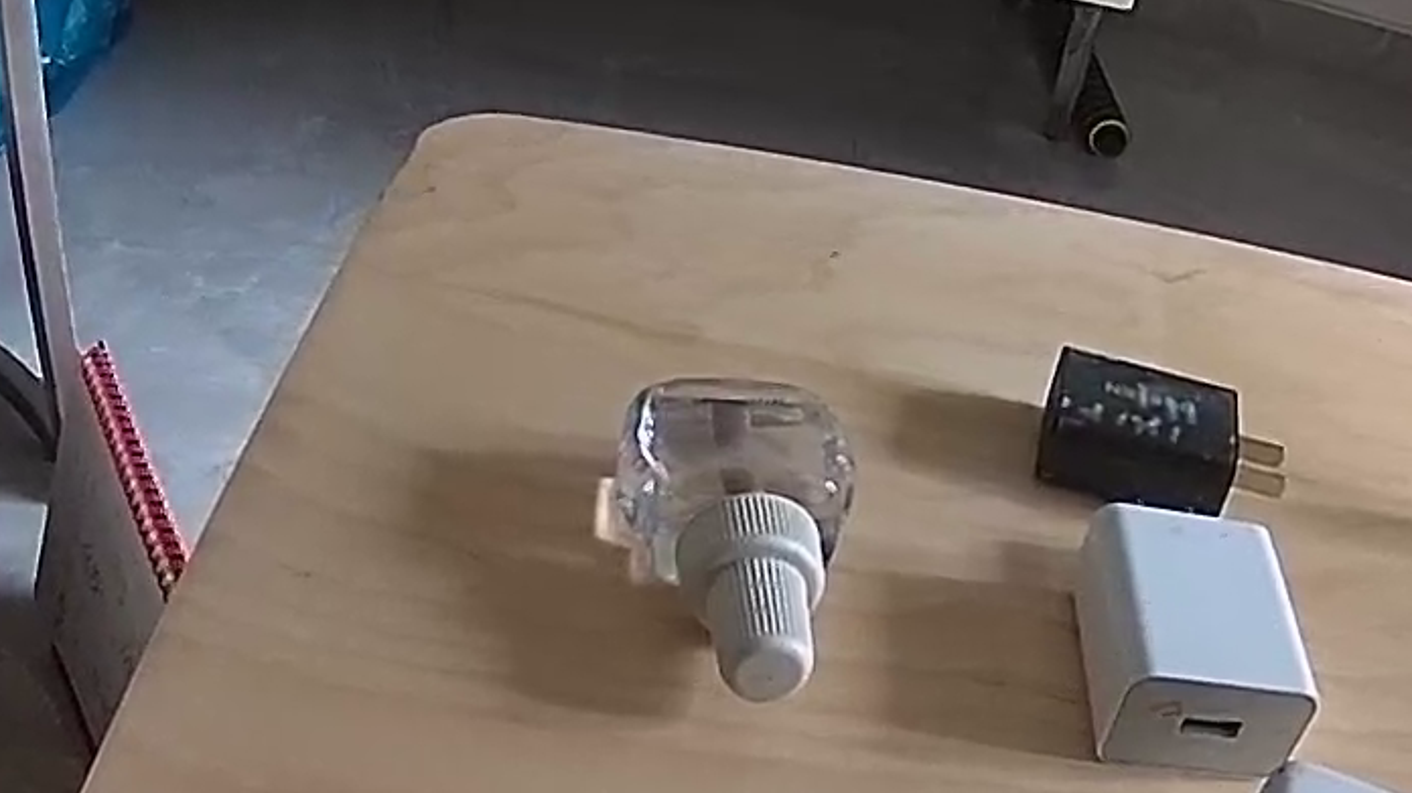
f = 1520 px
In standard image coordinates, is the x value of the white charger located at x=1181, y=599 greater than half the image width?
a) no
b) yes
b) yes

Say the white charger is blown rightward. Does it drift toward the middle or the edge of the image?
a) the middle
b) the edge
b) the edge

